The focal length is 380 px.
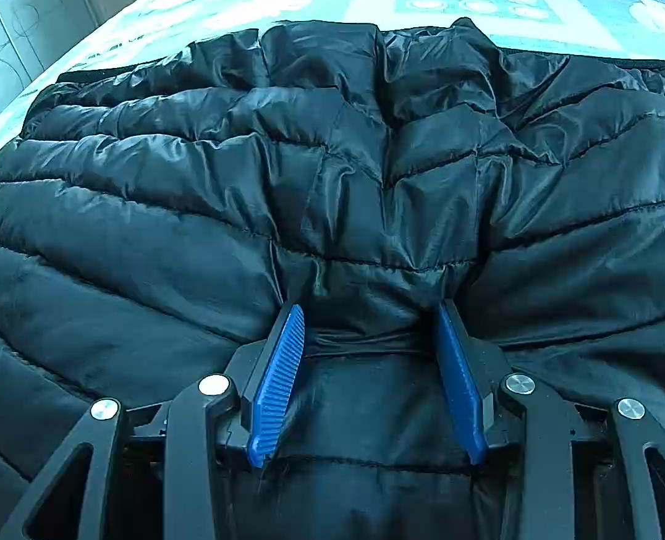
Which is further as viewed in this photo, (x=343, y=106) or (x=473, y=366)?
(x=343, y=106)

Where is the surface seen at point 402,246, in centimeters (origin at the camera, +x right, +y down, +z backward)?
(2.2, -0.7, -11.8)

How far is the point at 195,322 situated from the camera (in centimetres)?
12.4

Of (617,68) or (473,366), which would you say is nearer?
(473,366)

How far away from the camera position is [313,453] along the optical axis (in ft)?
0.351

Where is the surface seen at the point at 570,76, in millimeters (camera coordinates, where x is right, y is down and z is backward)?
(108, -86, -132)

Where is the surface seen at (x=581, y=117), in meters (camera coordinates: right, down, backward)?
(0.100, -0.059, -0.120)

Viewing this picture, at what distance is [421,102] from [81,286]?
0.158 metres

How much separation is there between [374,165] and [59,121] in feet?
0.618

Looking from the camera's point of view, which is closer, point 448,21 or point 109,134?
point 109,134

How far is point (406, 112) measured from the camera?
5.42 inches

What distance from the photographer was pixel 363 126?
5.20 inches

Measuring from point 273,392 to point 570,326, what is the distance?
91 mm

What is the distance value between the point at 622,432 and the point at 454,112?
12.3cm

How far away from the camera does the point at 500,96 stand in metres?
0.139

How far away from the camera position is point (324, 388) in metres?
0.119

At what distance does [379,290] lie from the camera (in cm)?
11.9

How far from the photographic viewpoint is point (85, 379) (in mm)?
122

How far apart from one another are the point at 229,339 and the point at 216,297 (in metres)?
0.014

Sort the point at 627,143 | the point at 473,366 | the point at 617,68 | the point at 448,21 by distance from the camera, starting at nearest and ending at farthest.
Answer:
1. the point at 473,366
2. the point at 627,143
3. the point at 617,68
4. the point at 448,21

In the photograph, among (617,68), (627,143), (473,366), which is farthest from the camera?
(617,68)

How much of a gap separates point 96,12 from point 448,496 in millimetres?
2733

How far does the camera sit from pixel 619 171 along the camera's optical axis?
0.103 m
